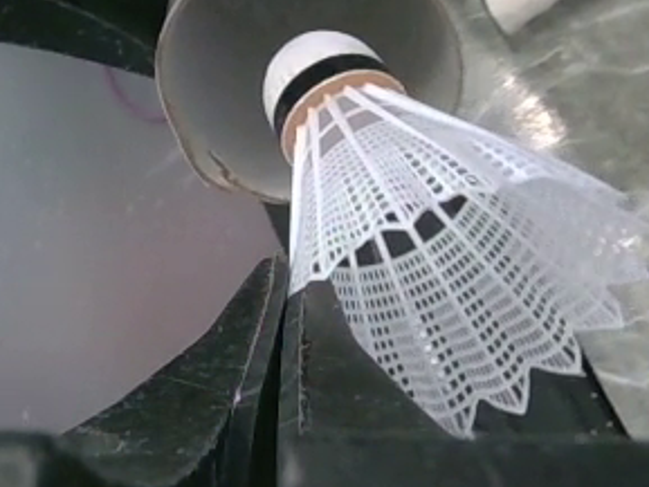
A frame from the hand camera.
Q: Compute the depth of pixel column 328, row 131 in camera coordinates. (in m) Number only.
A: 0.160
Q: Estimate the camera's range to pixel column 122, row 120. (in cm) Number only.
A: 56.3
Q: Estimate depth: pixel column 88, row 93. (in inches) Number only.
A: 22.9
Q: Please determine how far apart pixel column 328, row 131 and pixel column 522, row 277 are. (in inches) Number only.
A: 1.7
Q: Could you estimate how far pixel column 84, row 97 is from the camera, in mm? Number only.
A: 586
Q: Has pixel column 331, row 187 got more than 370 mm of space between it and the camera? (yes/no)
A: no
